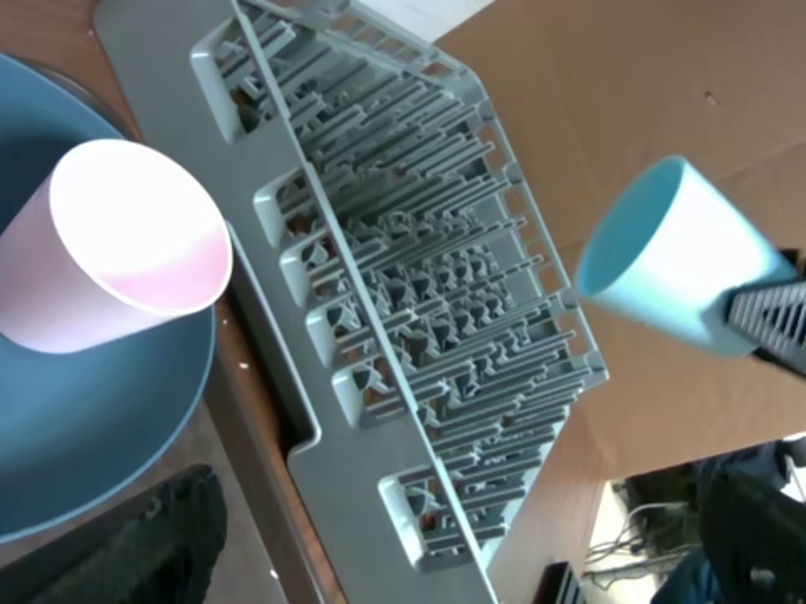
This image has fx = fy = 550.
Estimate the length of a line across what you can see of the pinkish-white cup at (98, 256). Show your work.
Actual span ≈ 7.1 cm
Endpoints: (65, 156), (125, 335)
Span in the image = √((125 − 65)² + (335 − 156)²) = 189 px
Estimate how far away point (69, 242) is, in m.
0.188
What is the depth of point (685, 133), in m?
0.829
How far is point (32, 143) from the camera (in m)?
0.256
